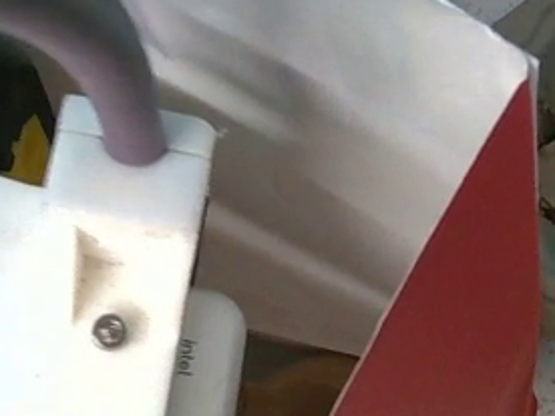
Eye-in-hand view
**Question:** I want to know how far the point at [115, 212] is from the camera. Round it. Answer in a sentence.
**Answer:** The point at [115, 212] appears at a camera distance of 0.11 m.

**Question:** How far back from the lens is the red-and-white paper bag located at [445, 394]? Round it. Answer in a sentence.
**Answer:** By my estimate, the red-and-white paper bag located at [445, 394] is 0.10 m from the camera.

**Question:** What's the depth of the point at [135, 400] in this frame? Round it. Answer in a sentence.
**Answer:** The range from the camera to the point at [135, 400] is 0.11 m.

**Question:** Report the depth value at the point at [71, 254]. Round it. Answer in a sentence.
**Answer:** The point at [71, 254] has a depth from the camera of 0.11 m.

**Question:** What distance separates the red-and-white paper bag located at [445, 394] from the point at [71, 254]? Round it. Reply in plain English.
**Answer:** Straight-line distance, the red-and-white paper bag located at [445, 394] to the point at [71, 254]: 0.06 m.

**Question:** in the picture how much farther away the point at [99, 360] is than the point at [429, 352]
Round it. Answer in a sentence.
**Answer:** Taking the point at [429, 352] as the reference, the point at [99, 360] is farther away by 0.02 m.

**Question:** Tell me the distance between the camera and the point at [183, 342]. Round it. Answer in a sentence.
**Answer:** The point at [183, 342] lies at roughly 0.12 m from the camera.

